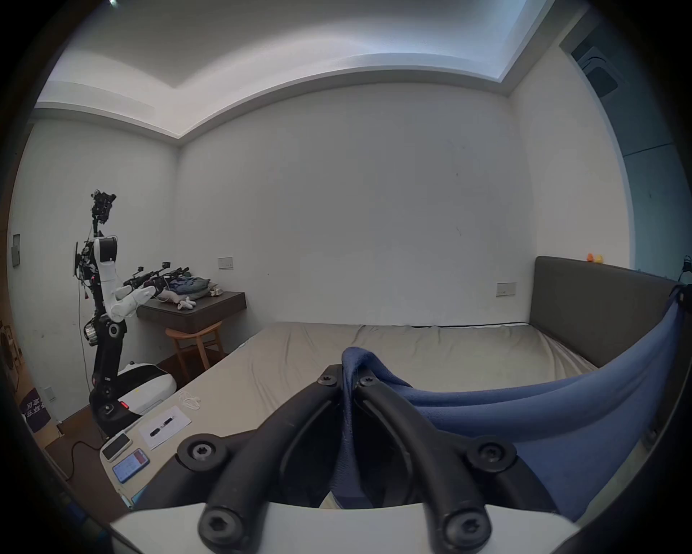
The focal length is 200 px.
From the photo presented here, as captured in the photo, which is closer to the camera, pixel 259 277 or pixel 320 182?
pixel 320 182

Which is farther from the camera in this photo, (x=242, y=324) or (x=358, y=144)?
(x=242, y=324)

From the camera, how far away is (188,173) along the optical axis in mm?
1512

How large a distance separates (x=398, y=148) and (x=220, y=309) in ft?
5.457

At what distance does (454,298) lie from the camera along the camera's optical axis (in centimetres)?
126.4

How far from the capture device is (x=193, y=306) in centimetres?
111.5

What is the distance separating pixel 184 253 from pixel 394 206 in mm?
1994

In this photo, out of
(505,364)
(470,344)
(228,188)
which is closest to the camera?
(505,364)

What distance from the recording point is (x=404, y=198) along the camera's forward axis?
48.33 inches

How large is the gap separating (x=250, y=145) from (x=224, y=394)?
1749mm

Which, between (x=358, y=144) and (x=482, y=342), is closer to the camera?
(x=482, y=342)

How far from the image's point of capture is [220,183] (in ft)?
4.771

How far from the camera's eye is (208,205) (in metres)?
1.509

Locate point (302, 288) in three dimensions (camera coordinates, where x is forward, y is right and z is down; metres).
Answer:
(1.448, -0.310, 0.074)

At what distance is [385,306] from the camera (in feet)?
4.455

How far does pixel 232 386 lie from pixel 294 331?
637 mm

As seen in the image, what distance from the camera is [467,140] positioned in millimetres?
1066

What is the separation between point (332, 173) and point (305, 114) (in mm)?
595

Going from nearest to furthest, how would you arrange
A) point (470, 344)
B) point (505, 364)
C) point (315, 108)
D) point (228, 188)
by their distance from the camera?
point (505, 364) < point (470, 344) < point (315, 108) < point (228, 188)

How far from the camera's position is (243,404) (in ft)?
2.082

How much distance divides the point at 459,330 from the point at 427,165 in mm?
1114

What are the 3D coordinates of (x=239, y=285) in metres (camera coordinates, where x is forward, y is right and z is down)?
(1.555, -0.880, 0.061)

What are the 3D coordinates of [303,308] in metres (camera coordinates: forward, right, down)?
(1.472, -0.312, 0.223)
